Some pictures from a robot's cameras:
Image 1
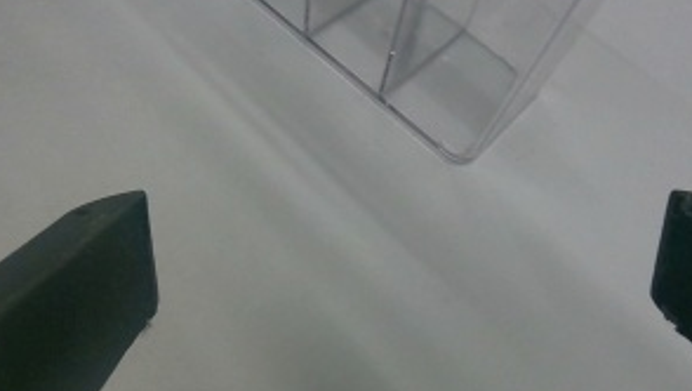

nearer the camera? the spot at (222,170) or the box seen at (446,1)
The box seen at (446,1)
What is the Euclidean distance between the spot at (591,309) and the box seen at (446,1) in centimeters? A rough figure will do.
11 cm
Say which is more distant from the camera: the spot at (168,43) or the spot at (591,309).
The spot at (168,43)
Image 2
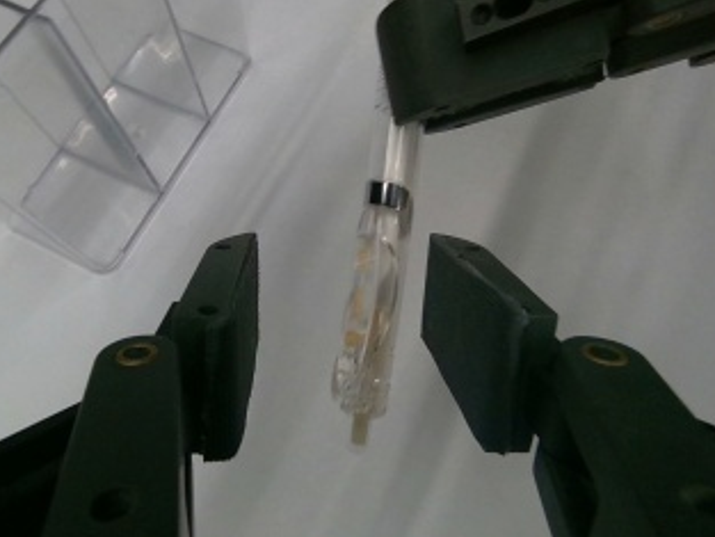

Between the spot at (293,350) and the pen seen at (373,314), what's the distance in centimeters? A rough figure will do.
8 cm
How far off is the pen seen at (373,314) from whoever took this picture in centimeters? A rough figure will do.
12 cm
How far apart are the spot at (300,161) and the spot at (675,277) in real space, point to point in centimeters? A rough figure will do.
16 cm
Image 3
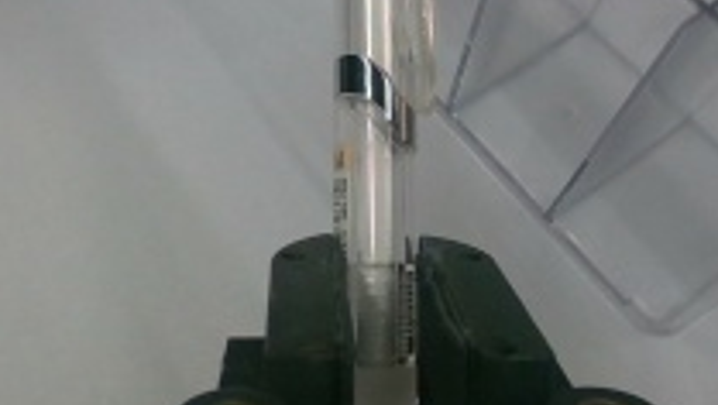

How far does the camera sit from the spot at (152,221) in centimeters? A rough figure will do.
20 cm
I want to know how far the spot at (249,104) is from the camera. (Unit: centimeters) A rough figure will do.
21 cm
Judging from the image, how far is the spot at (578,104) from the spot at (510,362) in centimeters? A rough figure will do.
16 cm
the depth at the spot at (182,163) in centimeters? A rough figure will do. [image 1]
18 cm
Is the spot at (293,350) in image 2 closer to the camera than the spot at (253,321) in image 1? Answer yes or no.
No
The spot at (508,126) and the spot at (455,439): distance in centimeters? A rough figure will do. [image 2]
14 cm
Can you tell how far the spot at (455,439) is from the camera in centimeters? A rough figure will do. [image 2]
18 cm
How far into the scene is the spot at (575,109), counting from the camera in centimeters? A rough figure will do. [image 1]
21 cm
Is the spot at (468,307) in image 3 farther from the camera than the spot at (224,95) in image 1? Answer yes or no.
No
